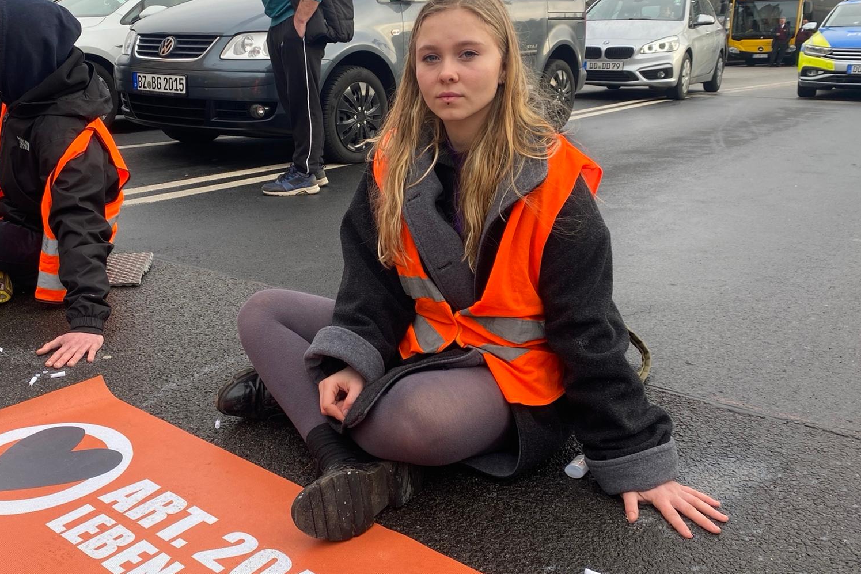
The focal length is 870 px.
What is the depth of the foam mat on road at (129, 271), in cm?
399.6
